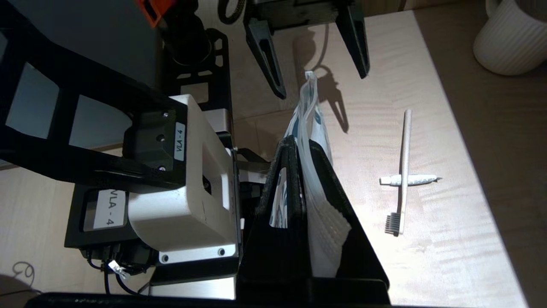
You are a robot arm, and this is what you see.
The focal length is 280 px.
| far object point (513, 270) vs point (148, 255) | Point (148, 255). |
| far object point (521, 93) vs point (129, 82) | Point (521, 93). |
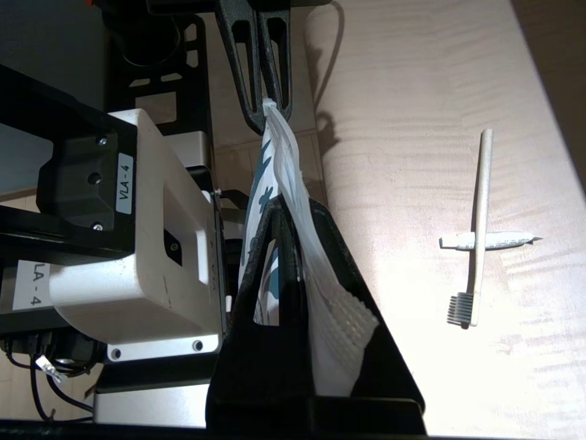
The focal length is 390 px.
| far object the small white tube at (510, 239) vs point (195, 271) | Point (195, 271). |
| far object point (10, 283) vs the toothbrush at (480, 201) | Point (10, 283). |
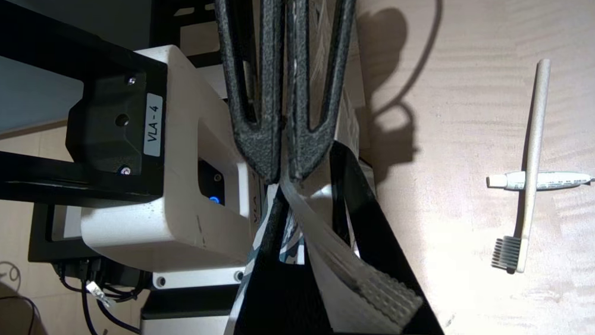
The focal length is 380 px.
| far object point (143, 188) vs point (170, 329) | Point (170, 329). |
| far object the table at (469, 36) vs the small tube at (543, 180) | The table. |
